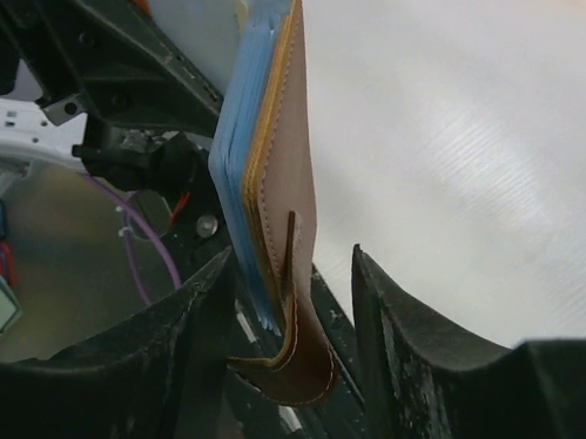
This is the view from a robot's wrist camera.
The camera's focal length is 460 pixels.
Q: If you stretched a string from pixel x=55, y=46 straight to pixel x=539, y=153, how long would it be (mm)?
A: Just about 372mm.
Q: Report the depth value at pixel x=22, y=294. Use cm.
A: It's 71cm away.
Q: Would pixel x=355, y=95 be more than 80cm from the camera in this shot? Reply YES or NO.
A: NO
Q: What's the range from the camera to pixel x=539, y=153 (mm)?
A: Estimated at 391mm.
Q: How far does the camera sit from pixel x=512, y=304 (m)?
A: Its depth is about 0.38m.
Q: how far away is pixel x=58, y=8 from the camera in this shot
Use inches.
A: Its depth is about 7in.
